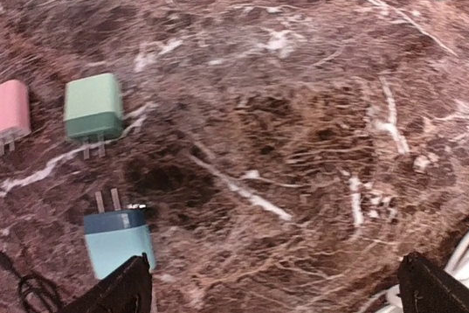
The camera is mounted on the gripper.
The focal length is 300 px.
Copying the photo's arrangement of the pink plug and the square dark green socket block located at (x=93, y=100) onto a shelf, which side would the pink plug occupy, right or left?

left

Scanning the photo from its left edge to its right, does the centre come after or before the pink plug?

after

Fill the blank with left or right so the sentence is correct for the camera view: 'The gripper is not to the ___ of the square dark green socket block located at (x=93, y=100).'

left

